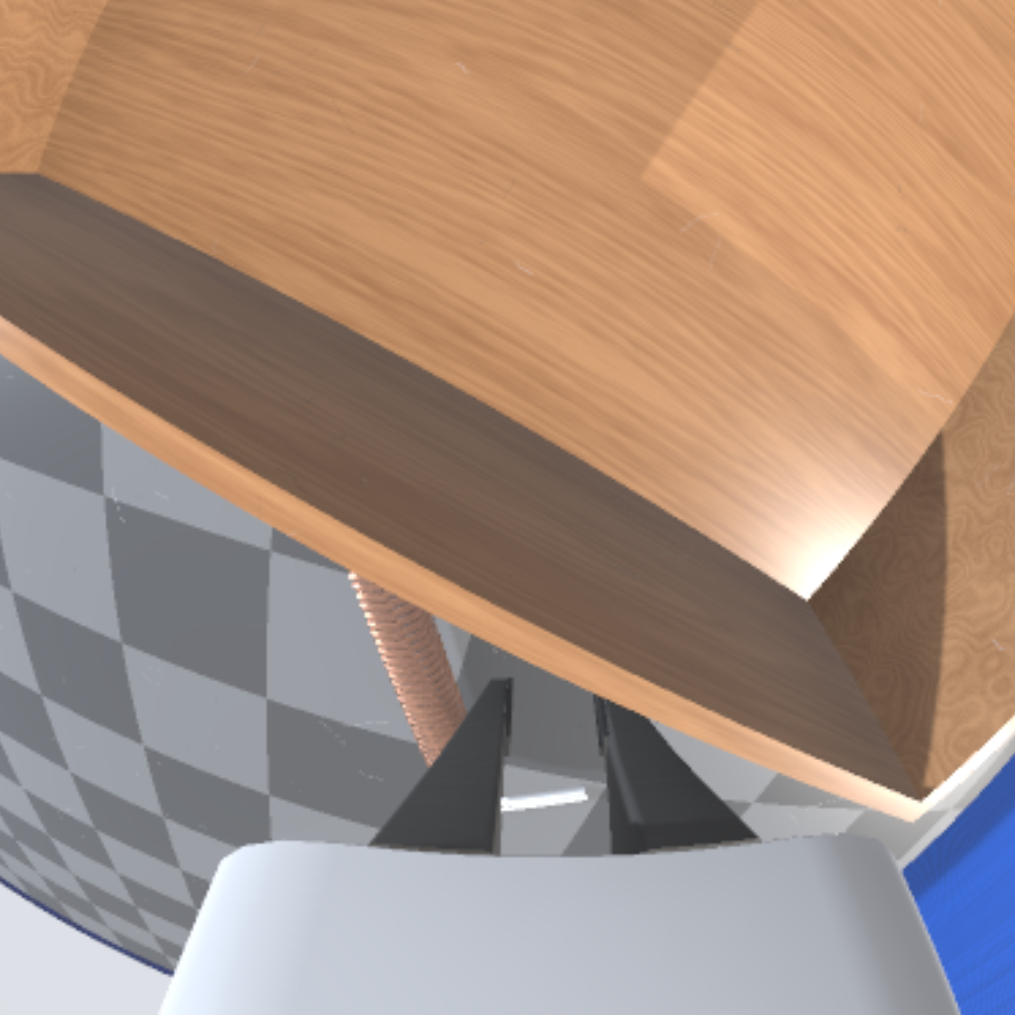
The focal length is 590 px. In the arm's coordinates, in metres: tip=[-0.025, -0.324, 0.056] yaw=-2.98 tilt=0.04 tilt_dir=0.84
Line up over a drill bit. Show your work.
Drill bit: pixel (545, 798)
Where the gripper would land: (553, 647)
Offset right in the picture: about 0.000 m
Offset up in the picture: about -0.062 m
Picture right, in the arm's axes = (cos(yaw), sin(yaw)) = (cos(-2.98), sin(-2.98)) = (-0.987, -0.161)
Picture up, in the arm's axes = (-sin(yaw), cos(yaw)) = (0.161, -0.987)
Move = offset right * picture right + offset up * picture up = 0.000 * (-0.987, -0.161) + (-0.062) * (0.161, -0.987) = (-0.010, 0.061) m
New position = tip + move = (-0.025, -0.324) + (-0.010, 0.061) = (-0.035, -0.263) m
Distance to move = sqrt((-0.010)^2 + 0.061^2) = 0.062 m
Already lined up (within 0.02 m)? 0.062 >= 0.02, so no
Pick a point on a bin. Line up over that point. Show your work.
Bin: pixel (621, 238)
Where the gripper would land: (553, 647)
Offset right in the picture: about 0.011 m
Offset up in the picture: about 0.101 m
Picture right, in the arm's axes = (cos(yaw), sin(yaw)) = (cos(-2.98), sin(-2.98)) = (-0.987, -0.161)
Picture up, in the arm's axes = (-sin(yaw), cos(yaw)) = (0.161, -0.987)
Move = offset right * picture right + offset up * picture up = 0.011 * (-0.987, -0.161) + 0.101 * (0.161, -0.987) = (0.005, -0.101) m
New position = tip + move = (-0.025, -0.324) + (0.005, -0.101) = (-0.020, -0.425) m
Distance to move = sqrt(0.005^2 + (-0.101)^2) = 0.101 m
Already lined up (within 0.02 m)? 0.101 >= 0.02, so no
